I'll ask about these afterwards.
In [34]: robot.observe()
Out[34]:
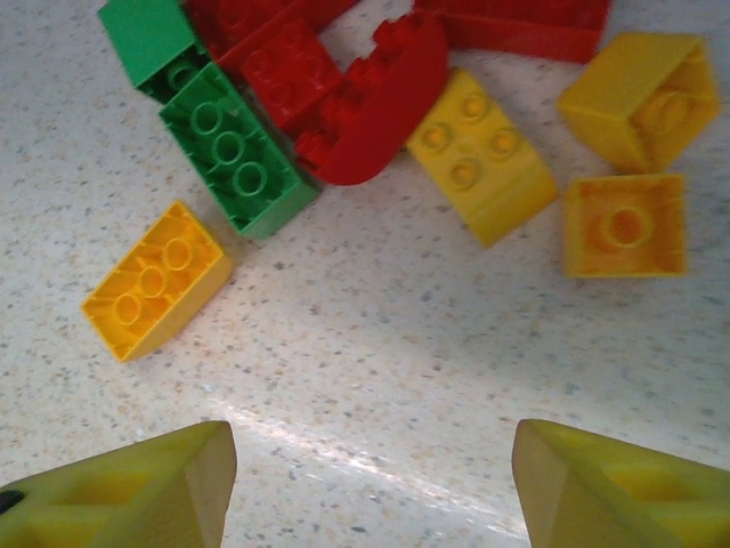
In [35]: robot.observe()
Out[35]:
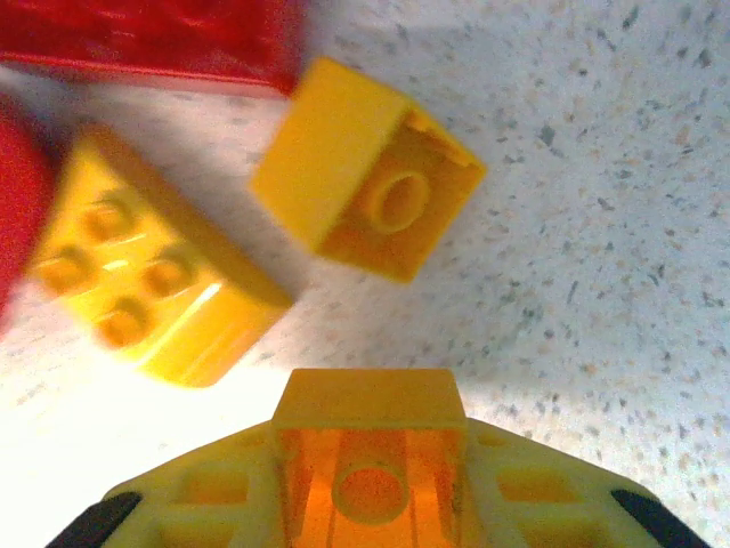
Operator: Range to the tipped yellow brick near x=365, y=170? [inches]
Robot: 2.9 inches.
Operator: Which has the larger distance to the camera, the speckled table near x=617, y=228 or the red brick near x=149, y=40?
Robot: The speckled table.
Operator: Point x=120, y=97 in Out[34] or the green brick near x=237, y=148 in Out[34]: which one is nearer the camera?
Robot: The green brick near x=237, y=148 in Out[34].
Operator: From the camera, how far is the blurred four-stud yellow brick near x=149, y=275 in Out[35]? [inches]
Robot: 3.7 inches.
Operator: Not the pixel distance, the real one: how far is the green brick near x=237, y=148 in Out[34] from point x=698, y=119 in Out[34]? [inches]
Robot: 6.4 inches.
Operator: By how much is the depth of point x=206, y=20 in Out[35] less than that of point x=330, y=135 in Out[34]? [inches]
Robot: 3.0 inches.
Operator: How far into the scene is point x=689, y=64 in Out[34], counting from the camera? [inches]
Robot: 5.2 inches.
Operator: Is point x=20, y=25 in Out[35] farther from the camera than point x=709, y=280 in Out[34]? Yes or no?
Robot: No.
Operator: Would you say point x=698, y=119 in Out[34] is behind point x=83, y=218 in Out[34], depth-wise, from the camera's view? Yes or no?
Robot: No.
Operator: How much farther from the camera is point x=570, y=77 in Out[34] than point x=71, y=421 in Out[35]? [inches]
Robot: 1.4 inches.
